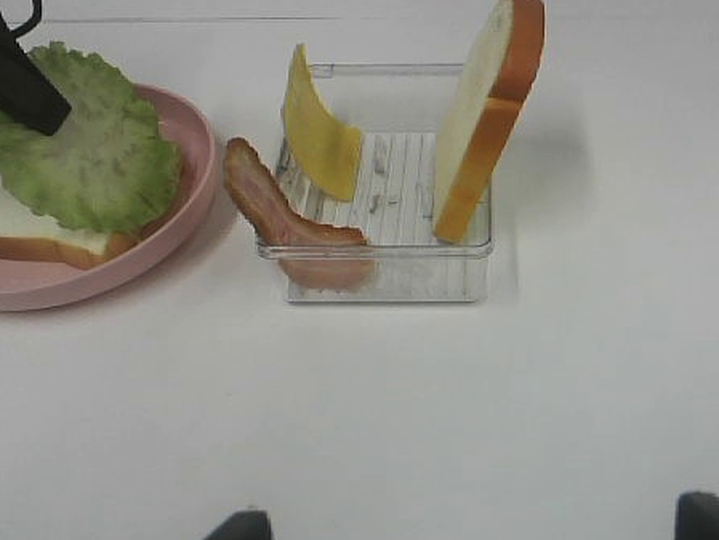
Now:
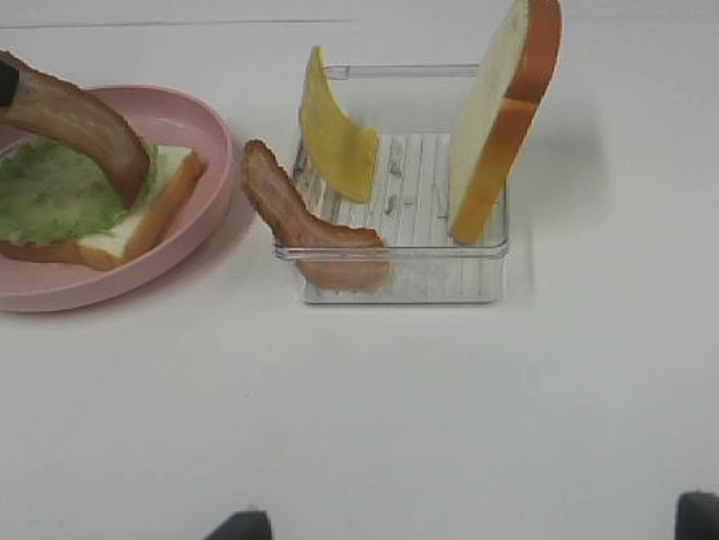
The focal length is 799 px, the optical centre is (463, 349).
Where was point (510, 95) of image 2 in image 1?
[494, 94]
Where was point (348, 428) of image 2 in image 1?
[331, 428]
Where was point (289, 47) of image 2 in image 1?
[272, 44]
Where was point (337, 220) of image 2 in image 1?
[321, 219]
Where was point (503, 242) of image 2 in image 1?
[487, 241]
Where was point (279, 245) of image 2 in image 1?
[262, 244]
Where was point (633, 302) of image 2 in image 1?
[616, 301]
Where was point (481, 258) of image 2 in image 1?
[465, 258]
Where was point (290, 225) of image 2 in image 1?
[273, 223]
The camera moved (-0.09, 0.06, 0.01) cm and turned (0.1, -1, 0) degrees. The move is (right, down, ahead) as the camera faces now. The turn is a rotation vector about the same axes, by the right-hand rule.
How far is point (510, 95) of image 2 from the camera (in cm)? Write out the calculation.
Same point in image 1: (494, 94)
Lens distortion: small
With the camera's turn undone = (494, 94) rotated by (-0.1, 1, 0) degrees = (508, 95)
Shift in x = 508 - 510 = -2 px, too small to triangulate
Depth by eye ≈ 41.0 cm
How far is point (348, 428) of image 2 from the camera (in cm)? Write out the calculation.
Same point in image 1: (331, 428)
Lens distortion: small
With the camera's turn undone = (331, 428) rotated by (-0.1, 1, 0) degrees = (345, 429)
Shift in x = 345 - 348 = -3 px, too small to triangulate
Depth by eye ≈ 41.8 cm
